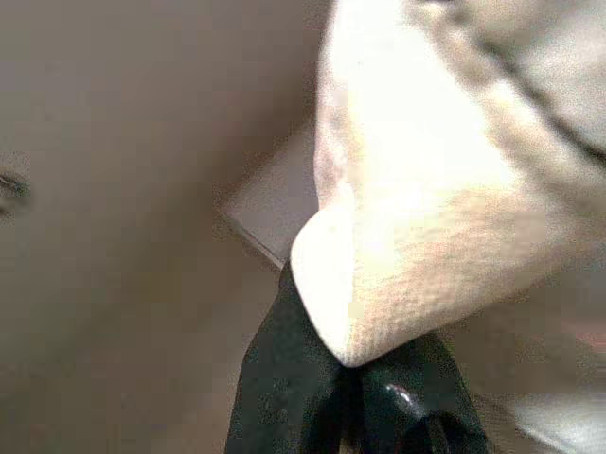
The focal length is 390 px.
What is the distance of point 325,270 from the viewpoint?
0.216 ft

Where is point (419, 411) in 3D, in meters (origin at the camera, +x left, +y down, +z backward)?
(-0.016, 0.027, -0.055)

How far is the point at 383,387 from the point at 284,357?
16 mm

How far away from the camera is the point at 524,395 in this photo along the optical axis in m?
0.08

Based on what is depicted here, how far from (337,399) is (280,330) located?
1.4 centimetres

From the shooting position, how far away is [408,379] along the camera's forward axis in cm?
5.7

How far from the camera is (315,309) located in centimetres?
6.4

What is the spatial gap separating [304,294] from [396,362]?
0.02 meters

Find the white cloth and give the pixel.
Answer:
(417, 236)

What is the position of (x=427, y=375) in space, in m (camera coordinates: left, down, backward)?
(-0.018, 0.022, -0.057)

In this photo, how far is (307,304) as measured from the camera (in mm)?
67

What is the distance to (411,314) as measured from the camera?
2.17 inches

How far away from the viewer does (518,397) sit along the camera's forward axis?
0.08m

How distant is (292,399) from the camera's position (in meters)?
0.06
